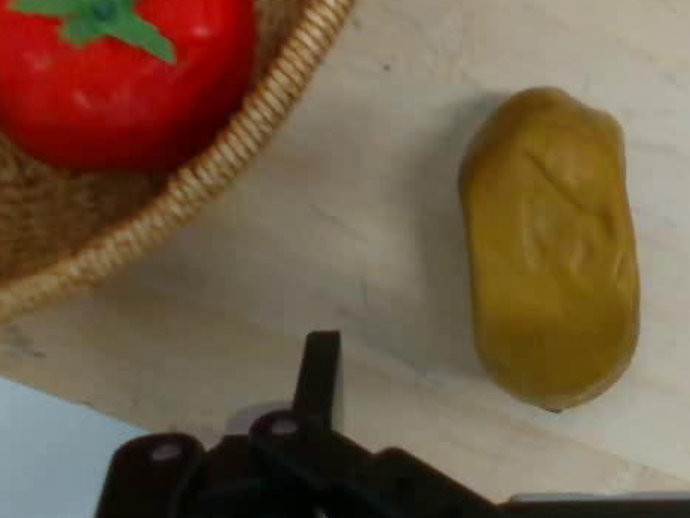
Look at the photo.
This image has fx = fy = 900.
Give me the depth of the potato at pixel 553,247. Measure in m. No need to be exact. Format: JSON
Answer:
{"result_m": 0.24}
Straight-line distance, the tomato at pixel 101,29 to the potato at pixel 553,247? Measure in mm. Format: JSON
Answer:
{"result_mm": 129}
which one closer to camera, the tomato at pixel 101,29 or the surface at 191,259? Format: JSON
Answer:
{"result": "tomato at pixel 101,29"}
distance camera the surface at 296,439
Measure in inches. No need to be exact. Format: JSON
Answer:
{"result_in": 5}
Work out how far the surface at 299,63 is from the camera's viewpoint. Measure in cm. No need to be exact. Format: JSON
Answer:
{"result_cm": 22}
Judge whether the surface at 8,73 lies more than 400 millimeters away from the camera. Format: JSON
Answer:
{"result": false}
